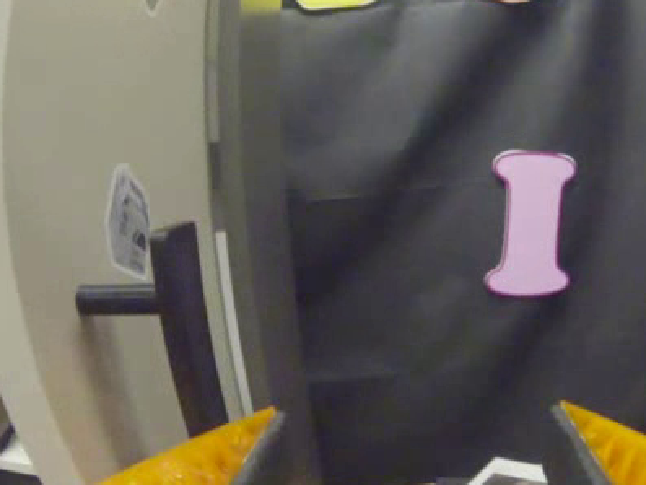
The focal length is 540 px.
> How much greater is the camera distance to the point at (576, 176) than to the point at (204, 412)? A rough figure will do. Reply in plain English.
Approximately 73 cm.
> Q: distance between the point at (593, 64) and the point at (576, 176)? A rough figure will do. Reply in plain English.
That's roughly 26 cm.
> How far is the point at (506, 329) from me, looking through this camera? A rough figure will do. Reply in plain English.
Maybe 92 cm.
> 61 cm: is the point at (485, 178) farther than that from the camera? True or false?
True.
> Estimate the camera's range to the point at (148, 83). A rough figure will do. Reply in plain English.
22 cm.
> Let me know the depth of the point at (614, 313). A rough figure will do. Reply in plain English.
Looks like 88 cm.
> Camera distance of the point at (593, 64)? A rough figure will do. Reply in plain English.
I'd say 85 cm.
